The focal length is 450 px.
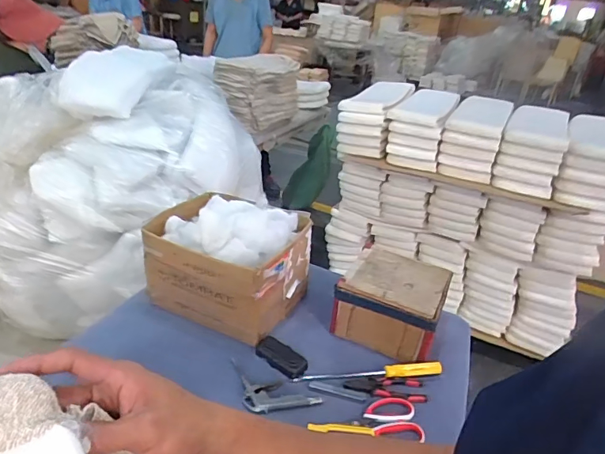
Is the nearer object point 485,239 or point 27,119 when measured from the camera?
point 27,119

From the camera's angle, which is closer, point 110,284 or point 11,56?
point 110,284

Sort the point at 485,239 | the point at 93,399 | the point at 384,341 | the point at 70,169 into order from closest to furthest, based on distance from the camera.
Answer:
the point at 93,399
the point at 384,341
the point at 70,169
the point at 485,239

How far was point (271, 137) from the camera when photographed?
2.40 meters

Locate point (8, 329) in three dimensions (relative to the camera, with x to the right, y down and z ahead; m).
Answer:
(-1.300, 0.452, 1.981)

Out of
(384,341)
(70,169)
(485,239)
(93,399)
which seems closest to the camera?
(93,399)

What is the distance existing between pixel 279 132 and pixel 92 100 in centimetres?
97.6

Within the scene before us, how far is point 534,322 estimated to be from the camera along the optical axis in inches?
73.68

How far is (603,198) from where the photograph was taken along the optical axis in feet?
4.86

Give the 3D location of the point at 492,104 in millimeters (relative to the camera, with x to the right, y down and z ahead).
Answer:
(706, -458, 1668)

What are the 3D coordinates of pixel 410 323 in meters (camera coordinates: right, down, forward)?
(0.215, 0.191, 0.889)

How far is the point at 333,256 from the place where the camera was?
2289mm

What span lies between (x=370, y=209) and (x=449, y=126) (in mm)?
554

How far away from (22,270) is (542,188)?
6.166 feet

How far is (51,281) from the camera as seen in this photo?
1645 millimetres

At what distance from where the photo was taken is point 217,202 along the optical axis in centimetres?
100.5

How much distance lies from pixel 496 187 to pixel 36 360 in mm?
1620

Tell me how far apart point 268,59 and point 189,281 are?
172.2 centimetres

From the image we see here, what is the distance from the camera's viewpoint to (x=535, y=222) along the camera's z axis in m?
1.65

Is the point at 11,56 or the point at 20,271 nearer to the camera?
the point at 20,271

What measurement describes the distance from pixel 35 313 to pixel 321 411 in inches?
55.93

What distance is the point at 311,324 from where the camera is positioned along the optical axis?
3.320 feet

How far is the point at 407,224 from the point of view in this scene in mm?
1972
